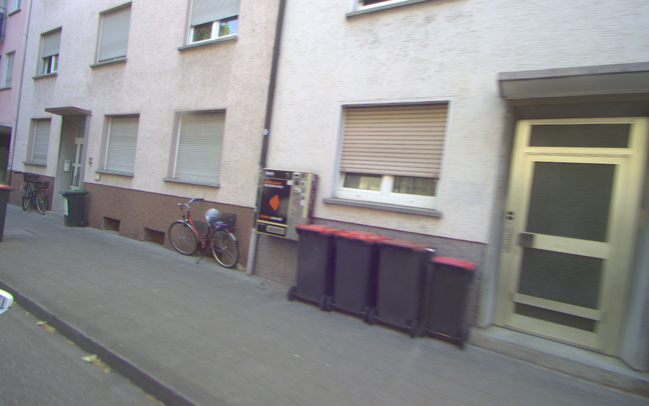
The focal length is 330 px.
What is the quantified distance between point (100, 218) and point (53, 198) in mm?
2616

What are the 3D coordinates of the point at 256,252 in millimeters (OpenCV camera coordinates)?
(-1200, 681, 5793)

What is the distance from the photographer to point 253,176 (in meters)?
5.95

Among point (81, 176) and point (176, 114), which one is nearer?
point (176, 114)

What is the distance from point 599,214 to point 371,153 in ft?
9.22

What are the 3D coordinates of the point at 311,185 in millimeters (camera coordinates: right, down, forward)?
(-217, -392, 5134)

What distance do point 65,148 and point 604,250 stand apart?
12589mm

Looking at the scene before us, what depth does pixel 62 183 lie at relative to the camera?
32.3 ft

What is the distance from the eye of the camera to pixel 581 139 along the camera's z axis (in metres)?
3.81

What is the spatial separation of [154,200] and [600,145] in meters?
7.85

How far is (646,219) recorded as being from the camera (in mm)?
3400

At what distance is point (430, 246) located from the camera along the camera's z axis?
4142 mm

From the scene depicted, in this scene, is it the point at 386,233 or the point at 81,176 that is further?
the point at 81,176

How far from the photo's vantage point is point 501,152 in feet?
13.0

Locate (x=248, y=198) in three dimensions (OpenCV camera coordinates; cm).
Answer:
(-139, -24, 601)

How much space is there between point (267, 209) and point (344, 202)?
1278 mm

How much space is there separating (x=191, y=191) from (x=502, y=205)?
5603mm

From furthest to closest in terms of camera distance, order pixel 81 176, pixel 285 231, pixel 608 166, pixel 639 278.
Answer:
pixel 81 176
pixel 285 231
pixel 608 166
pixel 639 278

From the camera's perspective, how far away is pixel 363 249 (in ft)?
13.4

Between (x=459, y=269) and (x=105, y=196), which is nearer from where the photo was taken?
(x=459, y=269)

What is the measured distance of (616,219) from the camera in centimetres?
363

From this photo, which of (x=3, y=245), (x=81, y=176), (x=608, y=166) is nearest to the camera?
(x=608, y=166)

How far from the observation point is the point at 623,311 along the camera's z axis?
11.6 ft
